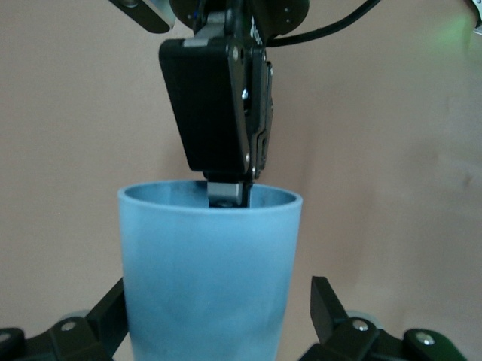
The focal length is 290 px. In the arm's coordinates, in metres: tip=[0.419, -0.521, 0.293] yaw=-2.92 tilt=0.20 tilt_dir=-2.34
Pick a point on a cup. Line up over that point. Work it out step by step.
Cup: pixel (208, 270)
Going straight down, the gripper lands at: (225, 293)
Error right in the image ≈ -0.011 m
Error up in the image ≈ 0.029 m
Image right, in the arm's axes = (cos(yaw), sin(yaw)) = (cos(-2.92), sin(-2.92)) = (-0.976, -0.220)
Image up, in the arm's axes = (-sin(yaw), cos(yaw)) = (0.220, -0.976)
Move = error right × image right + error up × image up = -0.011 × (-0.976, -0.220) + 0.029 × (0.220, -0.976) = (0.017, -0.026) m
New position = tip + move = (0.419, -0.521) + (0.017, -0.026) = (0.436, -0.547) m
Distance to move = √(0.017² + (-0.026)²) = 0.031 m
Already lined up (within 0.02 m)? 0.031 ≥ 0.02, so no
